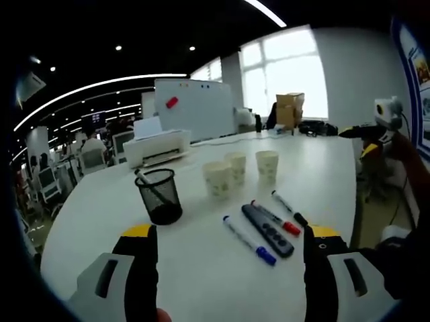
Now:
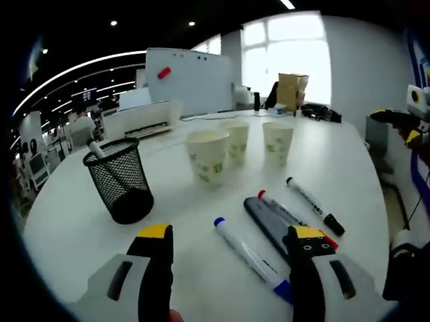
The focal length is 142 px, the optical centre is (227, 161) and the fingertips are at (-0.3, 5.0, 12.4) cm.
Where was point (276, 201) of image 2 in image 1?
[262, 206]
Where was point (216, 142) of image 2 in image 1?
[222, 170]
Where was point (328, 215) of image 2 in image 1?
[296, 213]
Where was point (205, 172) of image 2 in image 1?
[216, 190]
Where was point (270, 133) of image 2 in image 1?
[261, 160]
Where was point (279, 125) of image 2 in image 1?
[269, 153]
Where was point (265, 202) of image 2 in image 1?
[254, 207]
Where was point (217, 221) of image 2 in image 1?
[225, 217]
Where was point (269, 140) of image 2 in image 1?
[260, 165]
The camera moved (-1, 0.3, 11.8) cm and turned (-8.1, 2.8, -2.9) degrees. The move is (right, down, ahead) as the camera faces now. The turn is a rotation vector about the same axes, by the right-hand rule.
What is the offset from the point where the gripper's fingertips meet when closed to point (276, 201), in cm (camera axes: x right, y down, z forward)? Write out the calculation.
Match in image 1: (262, 206)
Lens distortion: small
With the camera's turn undone = (262, 206) rotated by (8.1, -2.8, 2.9) degrees = (252, 186)
Parallax in x = 252 − 276 = -24 px
Pixels from centre = 252 − 227 = 25 px
Depth = (focal length × move right − pixels from centre × move ahead) / parallax = (142 × (-1) − 25 × 11.8) / (-24) = (-142 − 295) / (-24) = -437 / (-24) = 18.2 cm
Right of the camera ≈ 6.8 cm
Down from the camera ≈ 5.5 cm
From the fingertips = (right, down, depth) − fingertips = (6.8, 5.5, 18.2) − (-0.3, 5.0, 12.4) = (7.1, 0.5, 5.8) cm
Between the fingers? no
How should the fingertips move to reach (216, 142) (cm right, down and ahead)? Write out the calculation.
Match in image 1: (222, 170)
Lens distortion: small
With the camera's turn undone = (222, 170) rotated by (8.1, -2.8, 2.9) degrees = (215, 149)
Parallax in y = 149 − 142 = 7 px, too small to triangulate
Depth ≈ 19.2 cm
Right of the camera = (x − centre x) × depth / focal length = (216 − 227) × 19.2 / 142 = -1.5 cm
Down from the camera = (y − centre y) × depth / focal length = (142 − 161) × 19.2 / 142 = -2.6 cm
From the fingertips = (right, down, depth) − fingertips = (-1.5, -2.6, 19.2) − (-0.3, 5.0, 12.4) = (-1.2, -7.6, 6.8) cm
Between the fingers? no
